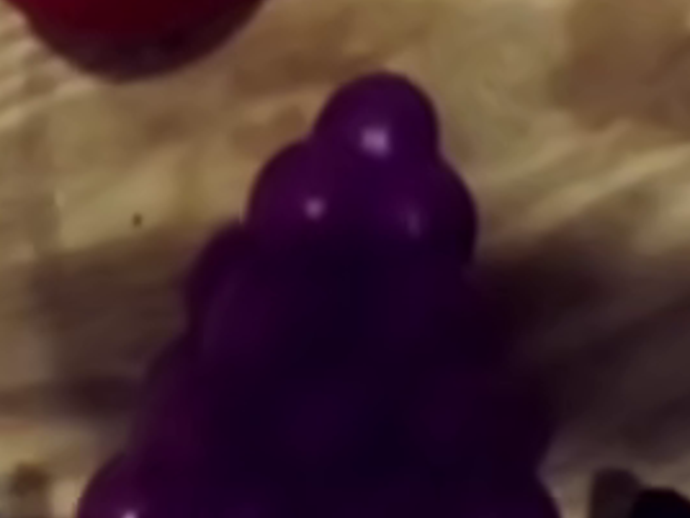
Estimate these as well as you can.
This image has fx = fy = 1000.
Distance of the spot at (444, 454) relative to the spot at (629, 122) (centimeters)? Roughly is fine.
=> 7 centimeters
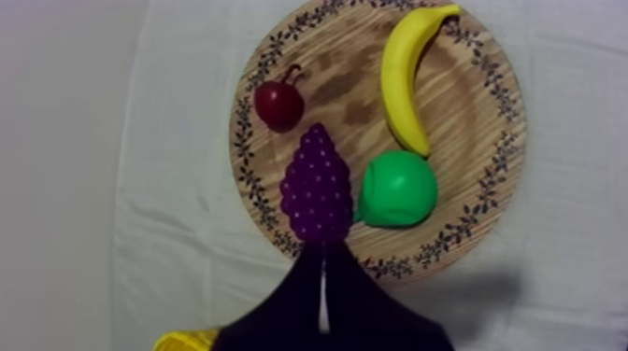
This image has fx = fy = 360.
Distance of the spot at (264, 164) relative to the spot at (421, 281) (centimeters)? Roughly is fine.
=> 22 centimeters
